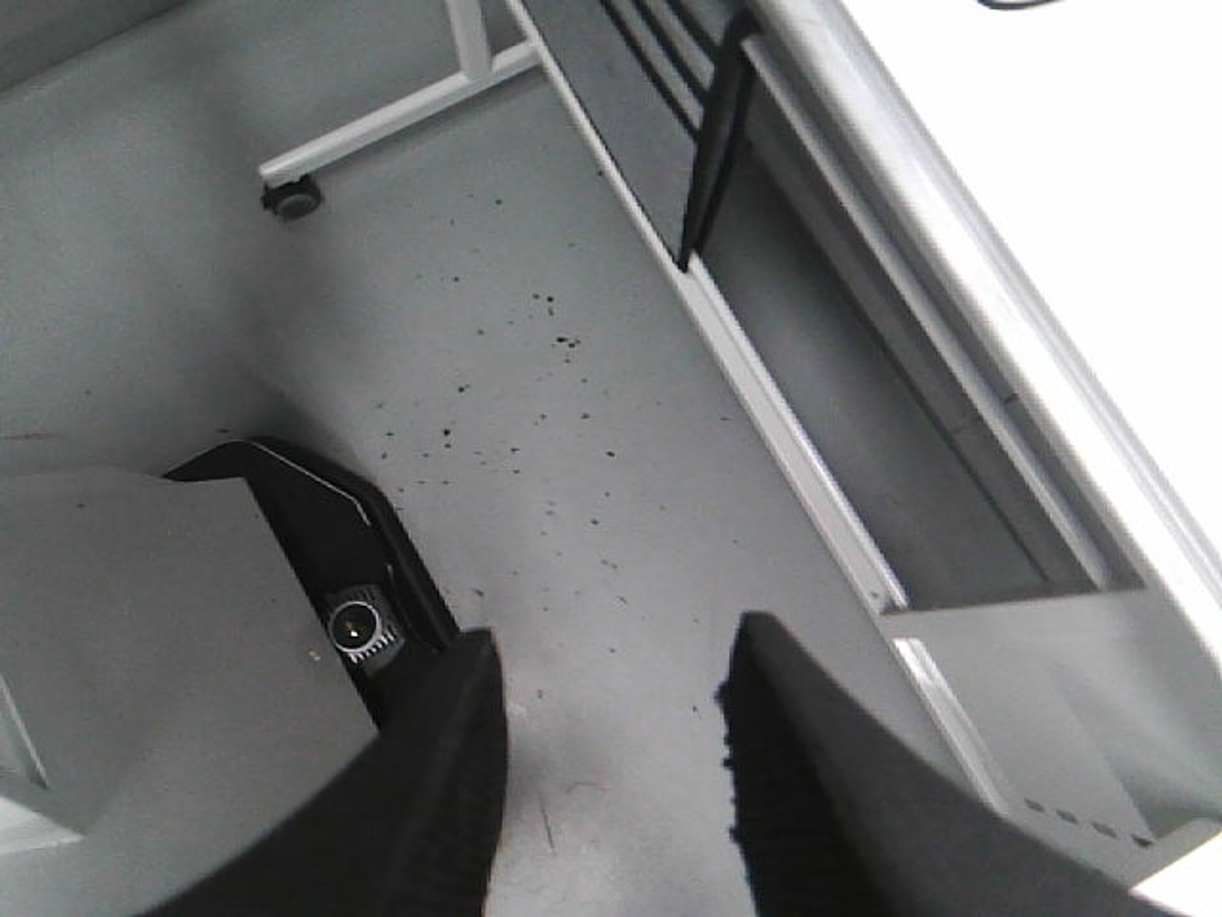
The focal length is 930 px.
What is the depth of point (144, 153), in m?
1.156
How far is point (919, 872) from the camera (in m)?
0.065
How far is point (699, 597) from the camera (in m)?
1.044
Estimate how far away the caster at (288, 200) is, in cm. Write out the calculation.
True size ~ 6.7 cm
Edge pixels: (265, 207), (320, 192)
Size in pixels = sqrt((320 - 265)**2 + (207 - 192)**2) = 57 px
Distance = focal length * true size / size in pixels = 930 * 6.7 / 57 = 109.3 cm
